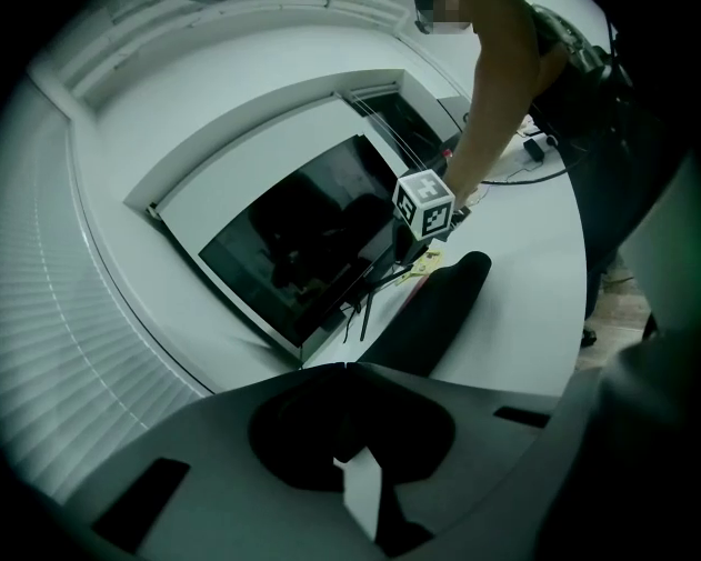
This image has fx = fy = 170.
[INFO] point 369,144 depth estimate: 46.5 centimetres
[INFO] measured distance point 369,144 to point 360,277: 44.3 centimetres
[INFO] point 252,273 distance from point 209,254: 12.0 centimetres
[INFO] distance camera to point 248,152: 61.3 centimetres
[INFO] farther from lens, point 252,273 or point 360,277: point 360,277
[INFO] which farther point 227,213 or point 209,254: point 227,213
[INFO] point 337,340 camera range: 56.0 centimetres
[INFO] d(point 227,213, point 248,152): 33.0 centimetres
